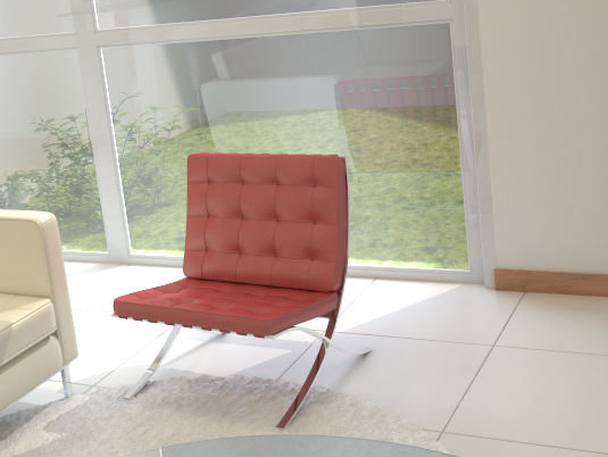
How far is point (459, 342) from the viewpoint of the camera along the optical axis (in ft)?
13.4

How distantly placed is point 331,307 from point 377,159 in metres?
1.12

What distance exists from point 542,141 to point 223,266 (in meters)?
1.43

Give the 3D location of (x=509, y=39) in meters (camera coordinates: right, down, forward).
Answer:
(0.84, -0.78, 4.20)

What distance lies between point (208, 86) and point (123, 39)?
0.53m

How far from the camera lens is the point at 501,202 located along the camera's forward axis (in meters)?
4.44

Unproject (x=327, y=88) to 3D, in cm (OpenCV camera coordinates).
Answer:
(11, -65, 466)

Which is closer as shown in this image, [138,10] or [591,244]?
[591,244]

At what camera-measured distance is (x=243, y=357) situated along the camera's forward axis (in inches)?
162

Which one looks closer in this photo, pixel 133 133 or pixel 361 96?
pixel 361 96

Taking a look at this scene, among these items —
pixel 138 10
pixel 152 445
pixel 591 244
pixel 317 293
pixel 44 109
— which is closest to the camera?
pixel 152 445

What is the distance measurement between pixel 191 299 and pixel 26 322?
60 cm

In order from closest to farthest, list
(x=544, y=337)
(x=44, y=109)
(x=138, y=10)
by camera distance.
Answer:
(x=544, y=337), (x=138, y=10), (x=44, y=109)

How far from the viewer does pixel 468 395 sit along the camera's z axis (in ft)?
11.9

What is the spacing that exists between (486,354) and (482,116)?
3.39ft

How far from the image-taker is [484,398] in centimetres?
360

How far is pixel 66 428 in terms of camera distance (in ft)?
11.9

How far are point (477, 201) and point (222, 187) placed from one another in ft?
3.97

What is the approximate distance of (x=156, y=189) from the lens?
522cm

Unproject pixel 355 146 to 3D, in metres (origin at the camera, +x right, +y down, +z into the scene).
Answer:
(0.24, -0.38, 4.70)

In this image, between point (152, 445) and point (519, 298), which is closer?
point (152, 445)

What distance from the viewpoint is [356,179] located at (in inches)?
187

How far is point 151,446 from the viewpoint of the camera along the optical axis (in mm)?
3458
